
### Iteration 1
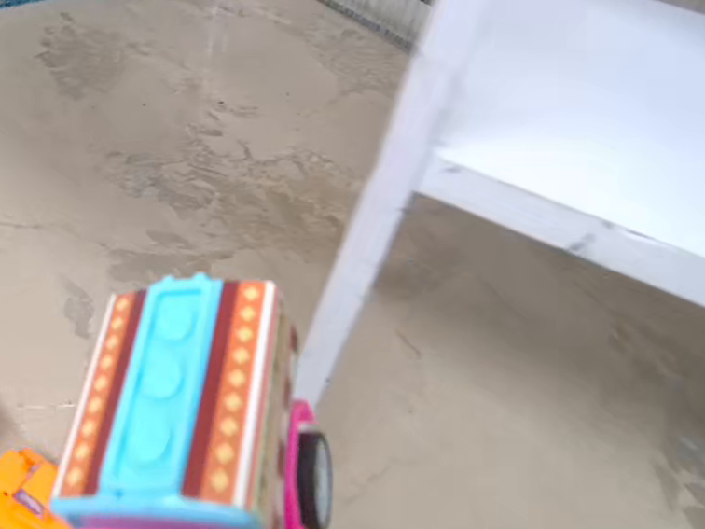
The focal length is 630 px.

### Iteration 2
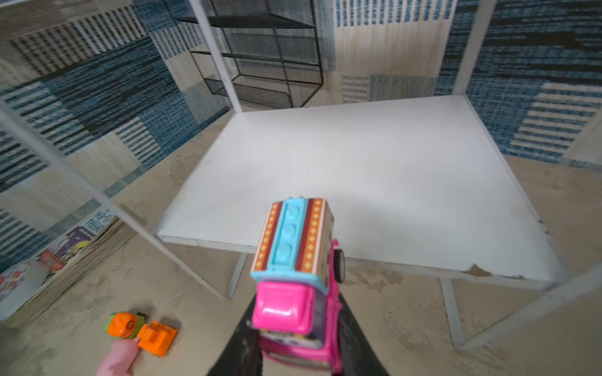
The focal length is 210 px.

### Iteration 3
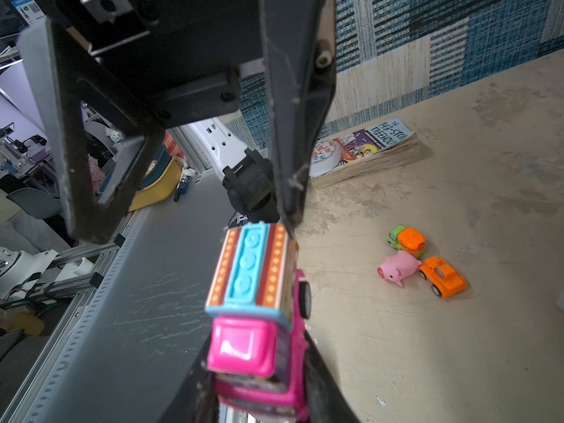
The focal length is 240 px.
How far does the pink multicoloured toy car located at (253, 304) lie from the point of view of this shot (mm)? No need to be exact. Approximately 67 mm
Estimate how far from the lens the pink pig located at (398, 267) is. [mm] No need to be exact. Approximately 317 mm
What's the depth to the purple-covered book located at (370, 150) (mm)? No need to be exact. Approximately 484 mm
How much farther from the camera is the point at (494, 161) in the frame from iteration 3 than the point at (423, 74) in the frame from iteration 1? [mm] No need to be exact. 252 mm
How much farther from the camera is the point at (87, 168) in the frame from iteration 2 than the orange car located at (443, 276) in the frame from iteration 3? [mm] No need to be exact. 243 mm
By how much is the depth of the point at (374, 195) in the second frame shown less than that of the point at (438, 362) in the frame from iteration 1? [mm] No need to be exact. 188 mm
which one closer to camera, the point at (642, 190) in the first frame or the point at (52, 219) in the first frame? The point at (642, 190) in the first frame
